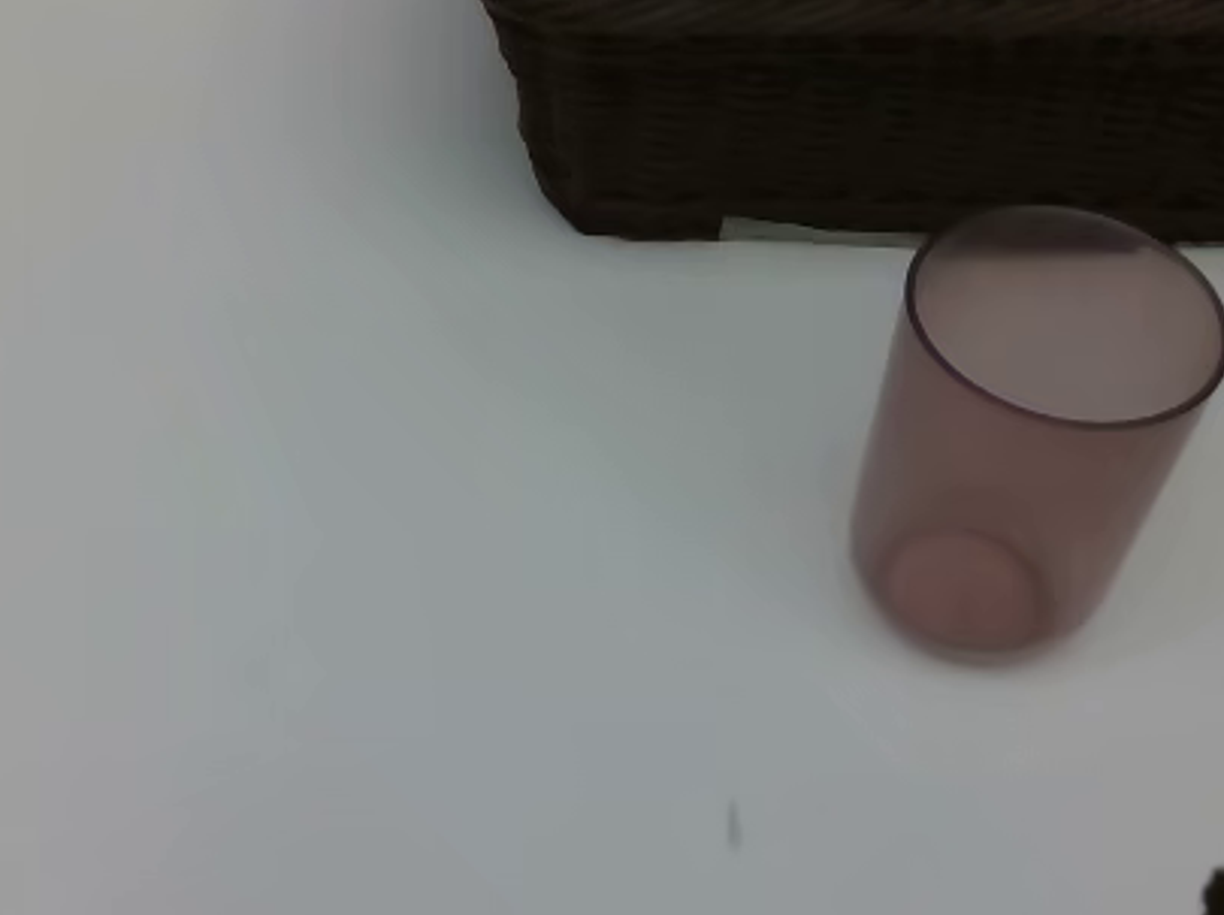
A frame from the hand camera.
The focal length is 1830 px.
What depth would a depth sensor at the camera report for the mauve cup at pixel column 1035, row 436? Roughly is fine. Around 38 cm.
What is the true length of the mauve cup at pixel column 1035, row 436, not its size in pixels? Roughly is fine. I'd put the mauve cup at pixel column 1035, row 436 at 11 cm.
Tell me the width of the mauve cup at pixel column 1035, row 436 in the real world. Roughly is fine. I'd put it at 7 cm.
